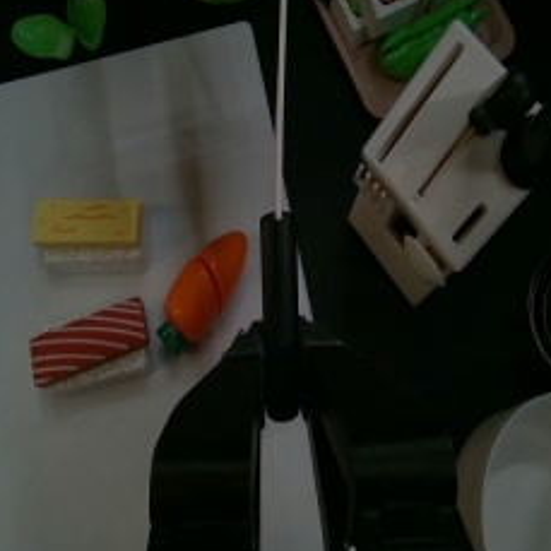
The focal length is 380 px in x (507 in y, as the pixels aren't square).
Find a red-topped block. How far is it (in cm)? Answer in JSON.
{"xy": [87, 342], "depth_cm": 26.4}
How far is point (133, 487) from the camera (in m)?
0.267
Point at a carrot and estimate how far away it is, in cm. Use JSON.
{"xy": [203, 285], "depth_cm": 27.1}
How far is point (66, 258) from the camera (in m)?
0.292
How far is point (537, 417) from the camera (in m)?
0.247
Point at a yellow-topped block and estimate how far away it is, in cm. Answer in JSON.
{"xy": [87, 227], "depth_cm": 28.4}
